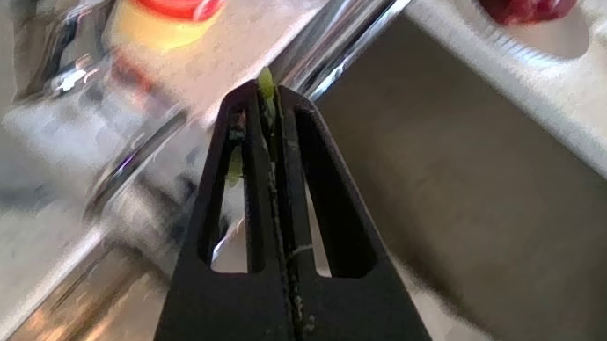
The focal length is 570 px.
Operator: Distance, the surface at (221, 51) to the faucet at (0, 73)? Use centimeters. Format: JSON
Robot: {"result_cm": 14.7}
Operator: How much further away from here is the surface at (586, 102) than the surface at (11, 105)? Use centimeters. Format: JSON
Robot: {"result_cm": 23.6}
Operator: In three-dimensional space, how far apart are the surface at (534, 21) and the surface at (11, 105)? Use centimeters. Format: JSON
Robot: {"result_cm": 34.0}
Operator: Is the surface at (534, 21) farther from the camera than the faucet at (0, 73), or is it the other way around? Format: JSON
Robot: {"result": "surface at (534, 21)"}
Operator: What's the distance from my viewpoint to the surface at (159, 49)? Use centimeters. Format: JSON
Robot: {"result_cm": 27.3}
Operator: Measured from the camera, is the surface at (562, 334) farther than the surface at (447, 20)? Format: JSON
Robot: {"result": true}
